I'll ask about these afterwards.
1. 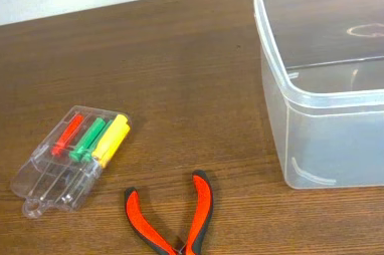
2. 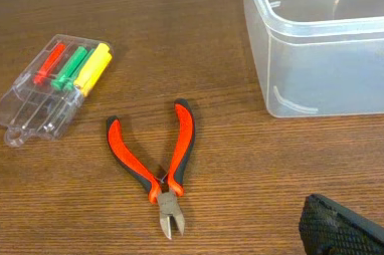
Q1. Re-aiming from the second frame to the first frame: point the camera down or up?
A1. Up

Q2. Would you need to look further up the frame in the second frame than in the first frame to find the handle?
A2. Yes

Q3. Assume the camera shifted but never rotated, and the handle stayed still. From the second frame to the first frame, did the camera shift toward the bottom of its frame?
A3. No

